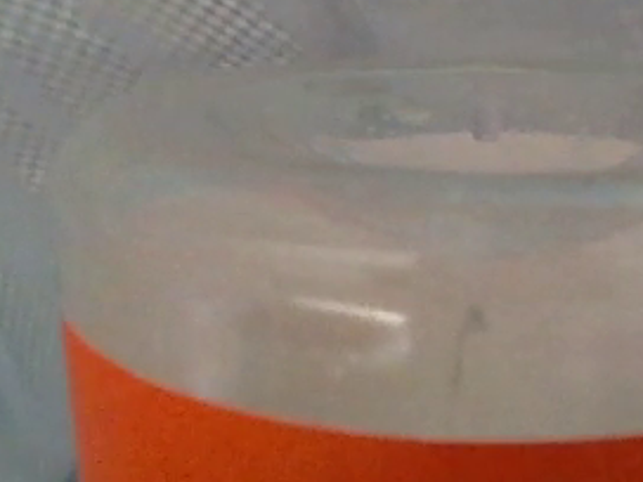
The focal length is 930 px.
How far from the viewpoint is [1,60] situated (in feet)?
0.46

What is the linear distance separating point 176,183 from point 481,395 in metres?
0.02

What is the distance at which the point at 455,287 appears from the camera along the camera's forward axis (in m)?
0.04

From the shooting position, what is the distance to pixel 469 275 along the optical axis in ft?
0.14

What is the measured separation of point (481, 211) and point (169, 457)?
20 mm

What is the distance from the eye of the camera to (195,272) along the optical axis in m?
0.05

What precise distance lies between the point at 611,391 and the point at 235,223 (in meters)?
0.02

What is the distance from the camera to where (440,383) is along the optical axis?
4.2 cm

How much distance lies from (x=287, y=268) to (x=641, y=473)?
20 mm

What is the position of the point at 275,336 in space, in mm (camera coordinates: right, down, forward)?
(-2, 4, 45)

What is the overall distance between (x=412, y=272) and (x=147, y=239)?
15 mm

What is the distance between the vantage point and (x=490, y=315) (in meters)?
0.04

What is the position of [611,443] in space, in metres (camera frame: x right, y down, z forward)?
(0.013, 0.009, 0.042)

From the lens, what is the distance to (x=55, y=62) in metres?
0.14

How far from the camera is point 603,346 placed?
0.04 metres

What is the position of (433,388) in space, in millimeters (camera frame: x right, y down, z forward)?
(5, 7, 42)

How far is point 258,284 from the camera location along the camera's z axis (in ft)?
0.15
